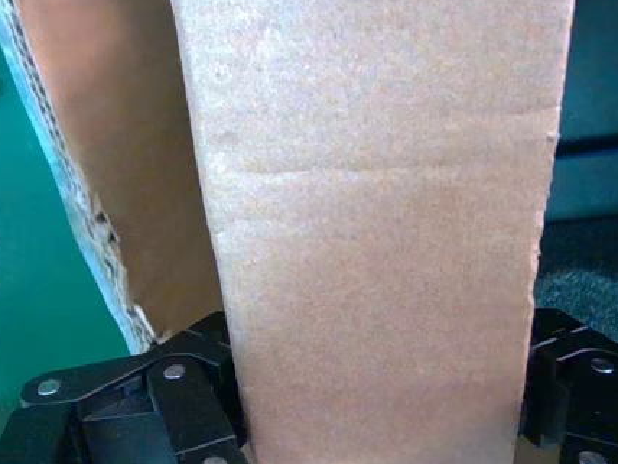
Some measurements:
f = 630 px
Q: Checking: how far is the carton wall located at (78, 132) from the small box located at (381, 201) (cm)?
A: 9.4
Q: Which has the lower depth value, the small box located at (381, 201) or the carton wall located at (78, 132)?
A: small box
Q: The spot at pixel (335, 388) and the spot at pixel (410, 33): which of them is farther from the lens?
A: spot at pixel (335, 388)
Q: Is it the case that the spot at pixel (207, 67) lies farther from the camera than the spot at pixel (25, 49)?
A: No
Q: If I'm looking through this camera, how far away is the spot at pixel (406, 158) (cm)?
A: 10.4
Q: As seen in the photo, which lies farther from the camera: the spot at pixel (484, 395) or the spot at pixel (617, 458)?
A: spot at pixel (484, 395)
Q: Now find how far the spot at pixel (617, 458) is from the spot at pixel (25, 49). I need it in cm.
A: 14.7
